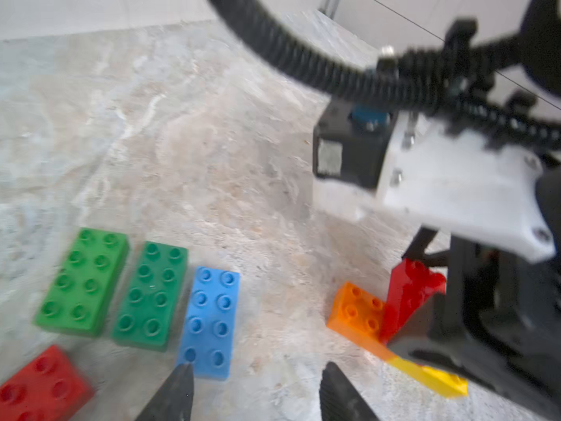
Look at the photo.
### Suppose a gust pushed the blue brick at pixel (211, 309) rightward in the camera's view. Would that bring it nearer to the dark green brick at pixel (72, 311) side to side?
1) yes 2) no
2) no

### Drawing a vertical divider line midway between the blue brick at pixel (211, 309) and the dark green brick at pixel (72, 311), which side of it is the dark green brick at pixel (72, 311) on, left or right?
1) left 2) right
1) left

